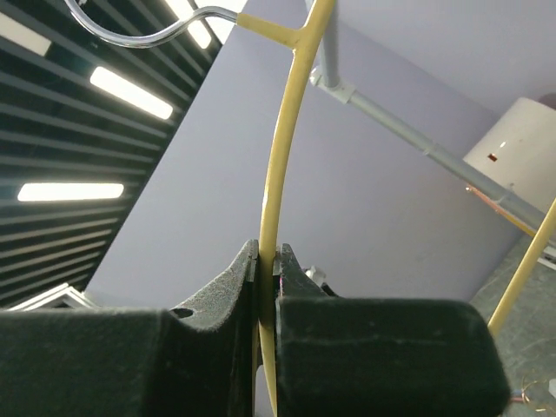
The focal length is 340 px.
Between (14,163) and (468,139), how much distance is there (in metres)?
2.560

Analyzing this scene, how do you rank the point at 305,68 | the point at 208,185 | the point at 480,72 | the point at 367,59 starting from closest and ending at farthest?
the point at 305,68 → the point at 480,72 → the point at 367,59 → the point at 208,185

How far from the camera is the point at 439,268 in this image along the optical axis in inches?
34.03

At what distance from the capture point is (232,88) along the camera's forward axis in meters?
0.886

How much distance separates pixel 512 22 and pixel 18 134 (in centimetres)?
251.8

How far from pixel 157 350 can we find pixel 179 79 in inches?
136.12

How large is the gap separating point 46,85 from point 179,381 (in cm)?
256.0

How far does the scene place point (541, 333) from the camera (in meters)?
0.592

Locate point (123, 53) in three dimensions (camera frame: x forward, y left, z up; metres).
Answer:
(2.381, 1.131, 1.074)

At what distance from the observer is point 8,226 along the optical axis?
242.6 cm

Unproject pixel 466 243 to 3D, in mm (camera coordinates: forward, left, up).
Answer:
(848, -456, -94)

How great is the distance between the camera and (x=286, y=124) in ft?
0.394

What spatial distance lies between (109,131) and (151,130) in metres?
0.511

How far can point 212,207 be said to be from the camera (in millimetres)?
933

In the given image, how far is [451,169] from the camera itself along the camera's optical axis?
0.444m

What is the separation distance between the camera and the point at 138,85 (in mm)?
2699

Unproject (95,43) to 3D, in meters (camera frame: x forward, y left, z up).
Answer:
(2.141, 1.201, 1.028)

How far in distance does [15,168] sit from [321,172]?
2.287m

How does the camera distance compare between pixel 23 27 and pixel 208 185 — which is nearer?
pixel 208 185

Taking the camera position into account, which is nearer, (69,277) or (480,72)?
(480,72)

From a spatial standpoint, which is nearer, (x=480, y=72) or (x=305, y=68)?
(x=305, y=68)

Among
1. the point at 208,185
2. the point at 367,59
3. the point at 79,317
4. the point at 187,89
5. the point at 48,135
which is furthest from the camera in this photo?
the point at 187,89

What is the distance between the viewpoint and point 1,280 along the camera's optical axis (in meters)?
2.661
